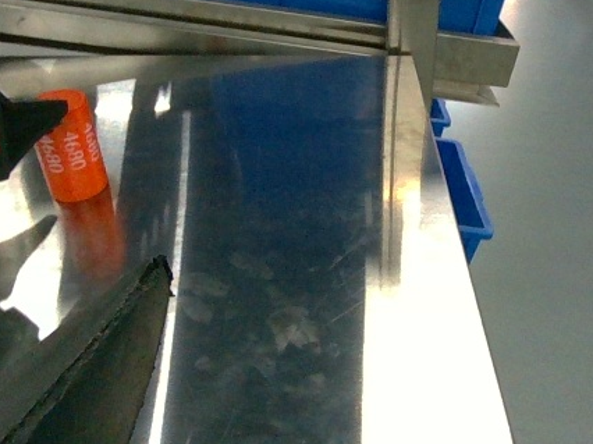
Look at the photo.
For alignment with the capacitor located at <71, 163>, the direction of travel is left.
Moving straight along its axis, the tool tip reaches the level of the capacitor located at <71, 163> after 30cm.
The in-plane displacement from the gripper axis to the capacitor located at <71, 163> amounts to 23cm left and 16cm down.
